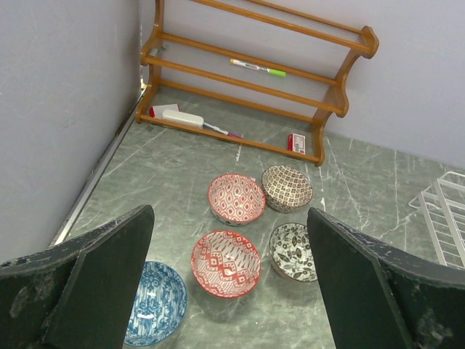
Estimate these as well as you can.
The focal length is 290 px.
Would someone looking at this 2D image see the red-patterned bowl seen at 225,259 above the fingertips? No
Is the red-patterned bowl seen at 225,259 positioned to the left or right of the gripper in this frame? Left
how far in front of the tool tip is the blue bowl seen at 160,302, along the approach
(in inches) 2.2 in
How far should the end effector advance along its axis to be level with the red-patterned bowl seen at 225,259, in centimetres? 13.9 cm
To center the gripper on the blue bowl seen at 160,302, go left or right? Left
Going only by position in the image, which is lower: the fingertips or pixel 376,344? Pixel 376,344
